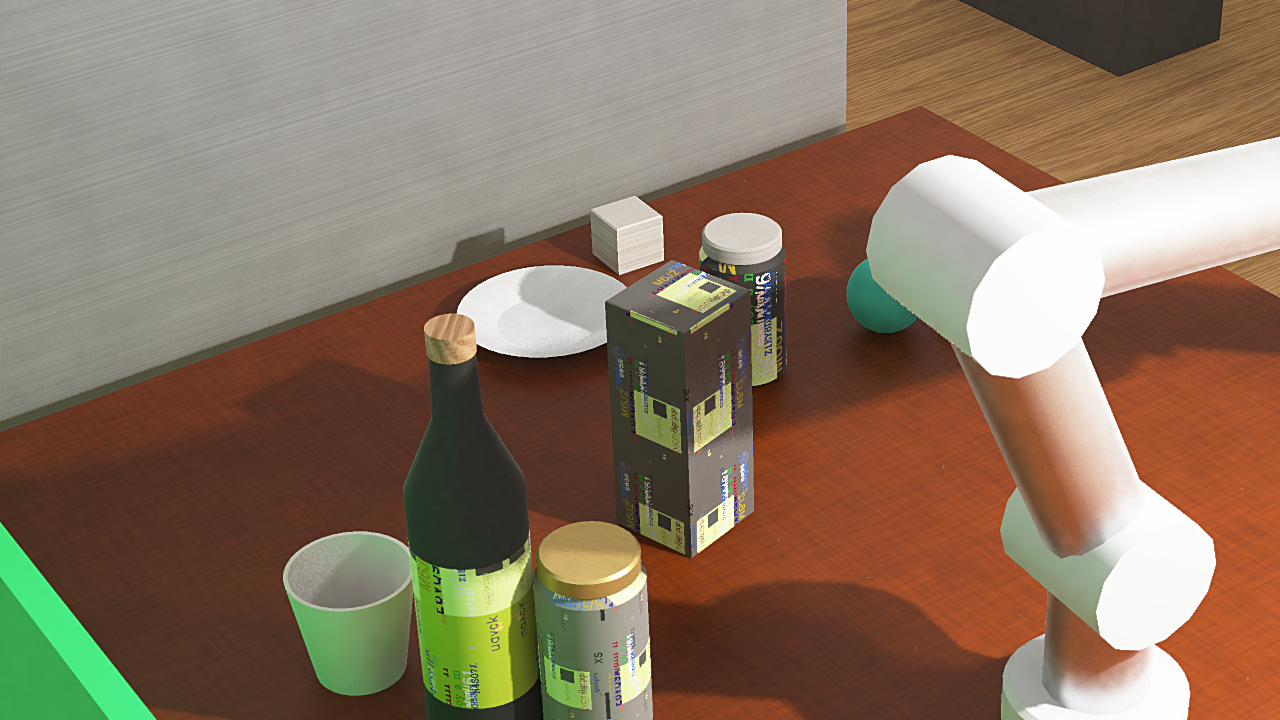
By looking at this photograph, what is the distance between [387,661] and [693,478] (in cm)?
25.4

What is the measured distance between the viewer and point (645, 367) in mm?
1661

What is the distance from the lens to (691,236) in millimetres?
2123

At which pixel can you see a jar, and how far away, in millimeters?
(592, 624), 1482 millimeters

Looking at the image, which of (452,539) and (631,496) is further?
(631,496)

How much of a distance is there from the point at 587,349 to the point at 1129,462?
0.62m

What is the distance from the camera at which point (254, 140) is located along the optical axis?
81.47 inches

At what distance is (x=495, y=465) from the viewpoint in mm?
1454

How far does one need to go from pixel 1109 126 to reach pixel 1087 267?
275.3cm

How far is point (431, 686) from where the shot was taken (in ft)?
5.04

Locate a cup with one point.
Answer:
(356, 634)

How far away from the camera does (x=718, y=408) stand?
168.2cm

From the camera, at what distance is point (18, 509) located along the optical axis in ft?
5.92

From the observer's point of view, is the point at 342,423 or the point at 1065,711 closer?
the point at 1065,711

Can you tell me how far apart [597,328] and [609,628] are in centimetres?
53.4

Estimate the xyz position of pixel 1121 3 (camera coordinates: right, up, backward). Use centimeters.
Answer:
(81.3, 60.2, -405.2)

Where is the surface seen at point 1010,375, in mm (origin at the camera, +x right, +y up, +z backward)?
(200, -8, -1296)

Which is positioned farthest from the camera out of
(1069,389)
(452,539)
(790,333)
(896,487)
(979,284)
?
(790,333)

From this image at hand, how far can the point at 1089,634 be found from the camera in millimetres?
1475
